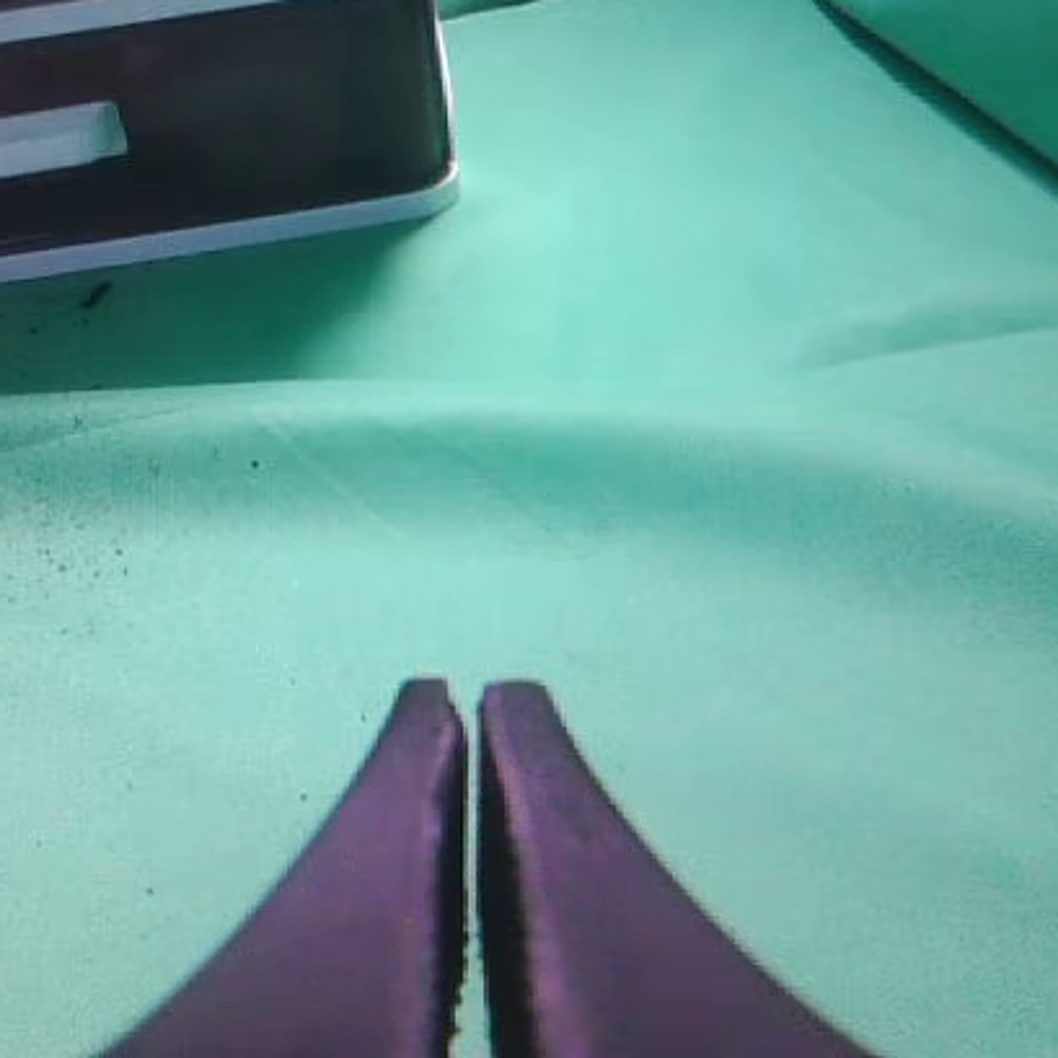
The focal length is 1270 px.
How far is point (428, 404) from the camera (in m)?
0.402
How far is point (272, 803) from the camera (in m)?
0.293
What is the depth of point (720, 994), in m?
0.070
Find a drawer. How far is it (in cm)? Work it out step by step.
Location: (200, 133)
Endpoints: (17, 48), (53, 270)
Apparent size = sqrt((53 - 17)^2 + (270 - 48)^2) = 225 px
Actual size: about 8.8 cm
Depth = focal length * actual size / apparent size = 1270 * 8.8 / 225 = 49.7 cm
